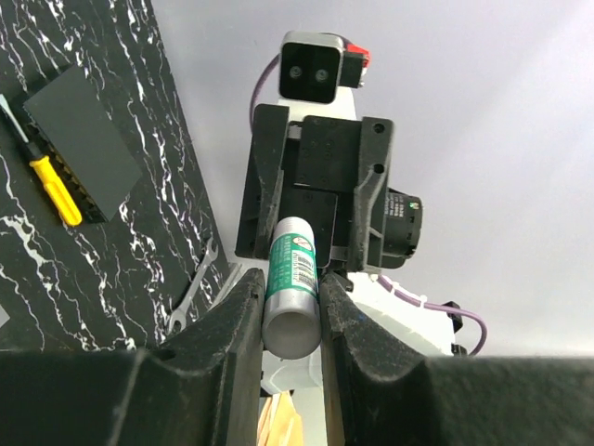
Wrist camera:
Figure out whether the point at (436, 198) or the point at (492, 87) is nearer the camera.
point at (492, 87)

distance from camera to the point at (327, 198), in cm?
26.4

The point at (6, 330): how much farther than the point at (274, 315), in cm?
25.3

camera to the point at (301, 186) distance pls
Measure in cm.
26.5

